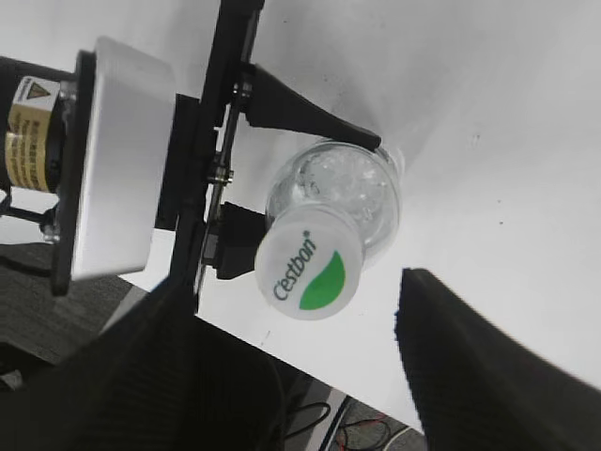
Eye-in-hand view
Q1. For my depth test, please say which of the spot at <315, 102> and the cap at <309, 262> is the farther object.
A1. the spot at <315, 102>

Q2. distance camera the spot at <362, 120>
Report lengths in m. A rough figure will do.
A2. about 0.29 m

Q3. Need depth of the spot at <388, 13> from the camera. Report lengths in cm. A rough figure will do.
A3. about 27 cm

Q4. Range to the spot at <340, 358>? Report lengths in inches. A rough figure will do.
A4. about 13 in

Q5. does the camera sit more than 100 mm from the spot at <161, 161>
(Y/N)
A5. Y

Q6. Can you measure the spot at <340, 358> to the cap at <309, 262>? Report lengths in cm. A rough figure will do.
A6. about 22 cm

